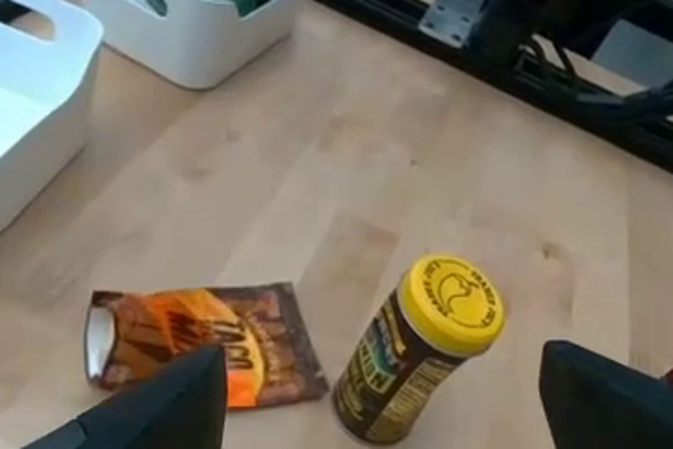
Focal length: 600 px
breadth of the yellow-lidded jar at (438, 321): 4.3 cm
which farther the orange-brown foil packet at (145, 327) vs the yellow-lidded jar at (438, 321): The orange-brown foil packet
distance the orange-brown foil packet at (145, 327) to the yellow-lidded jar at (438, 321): 14.4 cm
